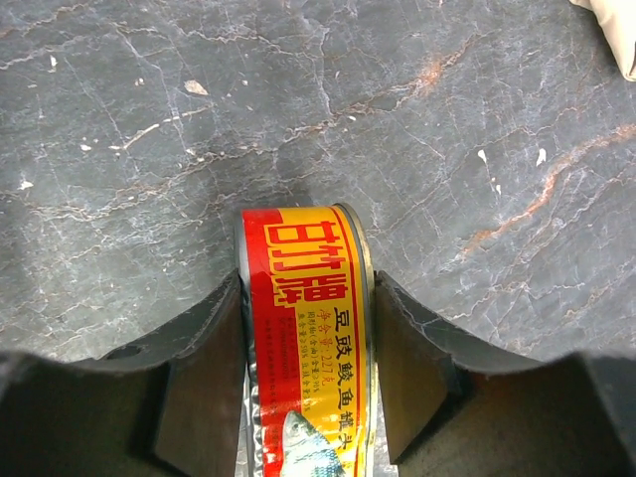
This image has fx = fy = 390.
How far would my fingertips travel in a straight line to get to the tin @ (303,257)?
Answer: Estimated at 0.9 in.
